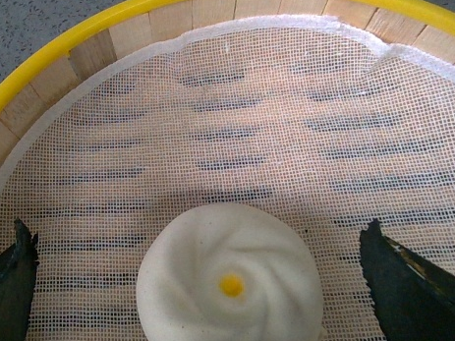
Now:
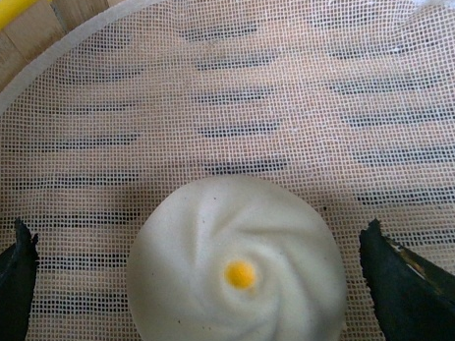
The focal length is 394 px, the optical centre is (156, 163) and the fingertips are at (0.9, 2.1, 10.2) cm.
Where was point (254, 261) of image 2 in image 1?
[244, 275]
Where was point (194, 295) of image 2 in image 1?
[194, 303]
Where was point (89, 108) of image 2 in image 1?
[100, 146]
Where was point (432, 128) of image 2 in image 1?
[396, 160]
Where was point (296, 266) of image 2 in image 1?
[278, 279]
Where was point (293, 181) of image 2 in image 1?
[278, 207]
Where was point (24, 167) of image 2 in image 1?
[43, 198]
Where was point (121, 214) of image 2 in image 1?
[129, 238]
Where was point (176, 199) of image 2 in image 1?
[178, 224]
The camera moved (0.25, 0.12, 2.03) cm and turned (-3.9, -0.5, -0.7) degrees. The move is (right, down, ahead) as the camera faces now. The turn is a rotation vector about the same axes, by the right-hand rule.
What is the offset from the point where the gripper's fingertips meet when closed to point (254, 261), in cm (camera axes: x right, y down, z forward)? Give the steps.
Same point in image 1: (244, 275)
Lens distortion: small
With the camera's turn undone = (244, 275) rotated by (3.9, 0.5, 0.7) degrees = (245, 248)
Disparity in y = 248 - 261 = -13 px
Pixels from centre = 248 - 163 = 85 px
Depth = (focal length * move down - pixels from centre * move ahead) / disparity = (394 * 0.12 - 85 * 2.03) / (-13) = (47.28 - 172.55) / (-13) = -125.27 / (-13) = 9.6 cm
Right of the camera = (x - centre x) * depth / focal length = (254 - 156) * 9.6 / 394 = 2.4 cm
Down from the camera = (y - centre y) * depth / focal length = (261 - 163) * 9.6 / 394 = 2.4 cm
Offset = (right, down, depth) - fingertips = (2.4, 2.4, 9.6) - (0.9, 2.1, 10.2) = (1.5, 0.3, -0.6) cm
Between the fingers? yes
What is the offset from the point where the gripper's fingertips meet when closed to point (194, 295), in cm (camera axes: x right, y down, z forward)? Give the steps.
Same point in image 1: (194, 303)
Lens distortion: small
With the camera's turn undone = (194, 303) rotated by (3.9, 0.5, 0.7) degrees = (195, 274)
Disparity in y = 274 - 295 = -21 px
Pixels from centre = 274 - 163 = 111 px
Depth = (focal length * move down - pixels from centre * move ahead) / disparity = (394 * 0.12 - 111 * 2.03) / (-21) = (47.28 - 225.33) / (-21) = -178.05 / (-21) = 8.5 cm
Right of the camera = (x - centre x) * depth / focal length = (194 - 156) * 8.5 / 394 = 0.8 cm
Down from the camera = (y - centre y) * depth / focal length = (295 - 163) * 8.5 / 394 = 2.8 cm
Offset = (right, down, depth) - fingertips = (0.8, 2.8, 8.5) - (0.9, 2.1, 10.2) = (-0.1, 0.7, -1.7) cm
Between the fingers? yes
